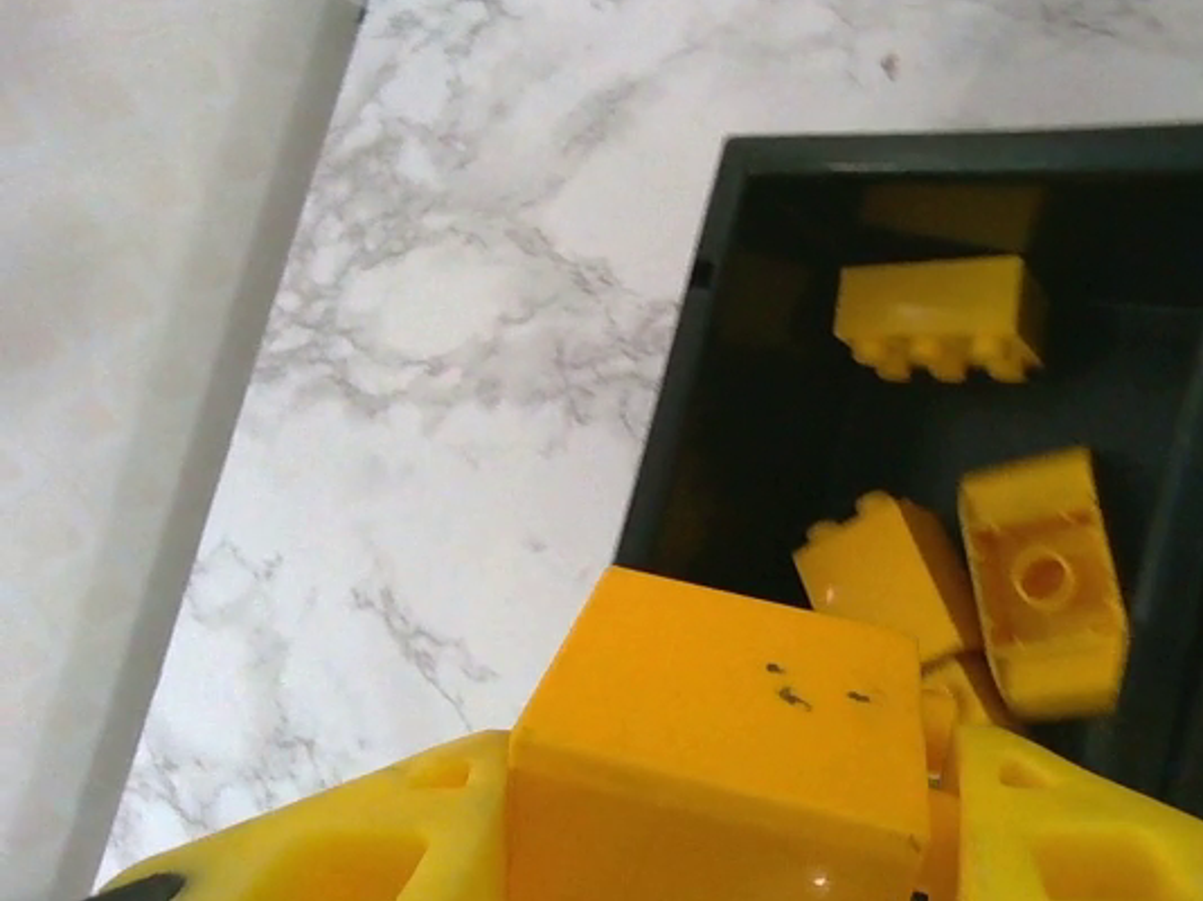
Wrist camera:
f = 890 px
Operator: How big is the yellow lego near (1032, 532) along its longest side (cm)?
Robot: About 5.9 cm.
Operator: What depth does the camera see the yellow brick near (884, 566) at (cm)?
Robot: About 21.7 cm.
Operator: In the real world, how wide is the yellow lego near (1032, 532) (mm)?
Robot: About 32 mm.
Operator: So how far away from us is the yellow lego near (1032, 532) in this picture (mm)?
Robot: About 210 mm.
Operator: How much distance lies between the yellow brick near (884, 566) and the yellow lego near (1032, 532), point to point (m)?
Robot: About 0.036 m.
